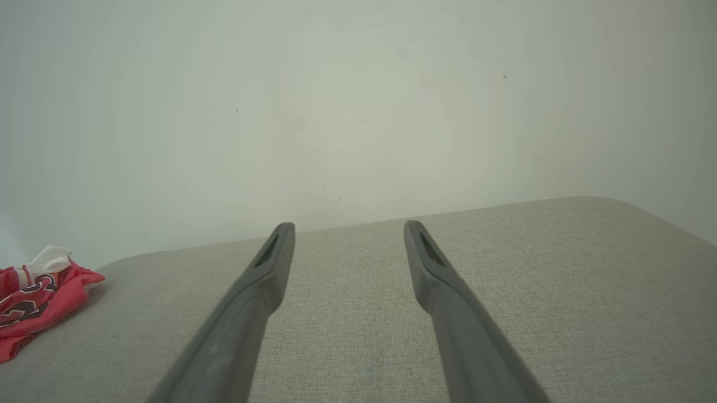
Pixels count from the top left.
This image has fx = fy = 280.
What's the distance from my viewpoint to the spot at x=585, y=151 in millimeters?
Around 575 millimeters.
What's the distance from my viewpoint to the spot at x=596, y=370 in millimeters?
Around 193 millimeters.
What's the distance from my viewpoint to the spot at x=608, y=263 in millimeters?
Around 289 millimeters.
